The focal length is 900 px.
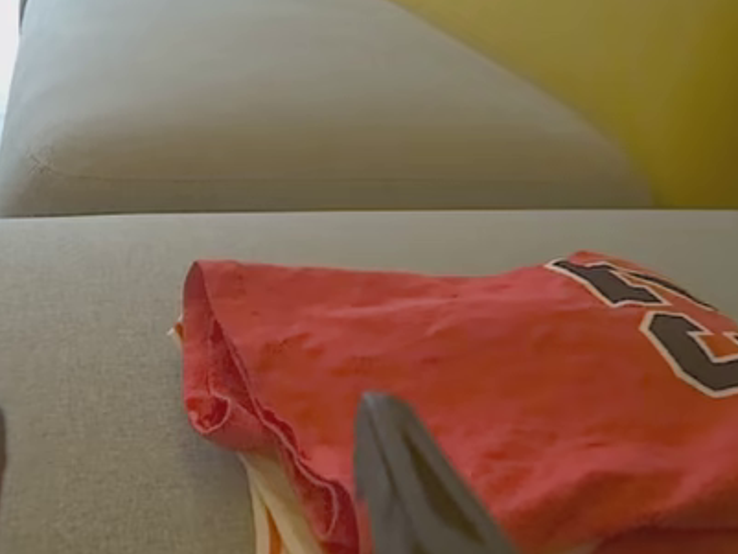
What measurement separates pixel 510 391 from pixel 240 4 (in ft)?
3.319

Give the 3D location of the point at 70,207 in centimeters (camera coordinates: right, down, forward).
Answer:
(-23.2, -5.7, 68.4)

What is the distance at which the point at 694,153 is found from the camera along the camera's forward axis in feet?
2.864

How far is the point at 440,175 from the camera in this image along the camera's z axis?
778 millimetres

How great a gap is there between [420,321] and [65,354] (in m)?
0.145

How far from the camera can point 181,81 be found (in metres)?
0.847

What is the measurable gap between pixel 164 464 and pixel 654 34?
76.2 cm

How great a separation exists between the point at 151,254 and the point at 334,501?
23.2cm

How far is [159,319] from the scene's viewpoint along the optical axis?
393 mm

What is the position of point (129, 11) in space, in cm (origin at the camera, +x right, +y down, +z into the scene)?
(-29.8, -33.4, 111.9)

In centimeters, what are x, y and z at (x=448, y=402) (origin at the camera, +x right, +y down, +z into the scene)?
(2.5, 4.2, 30.8)

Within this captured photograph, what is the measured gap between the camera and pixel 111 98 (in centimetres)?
78.0

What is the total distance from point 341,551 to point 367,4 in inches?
45.68

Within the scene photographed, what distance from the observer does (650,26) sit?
3.063 ft

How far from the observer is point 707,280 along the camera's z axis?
503 millimetres

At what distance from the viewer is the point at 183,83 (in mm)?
836

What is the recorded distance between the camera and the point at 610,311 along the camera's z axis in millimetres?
352
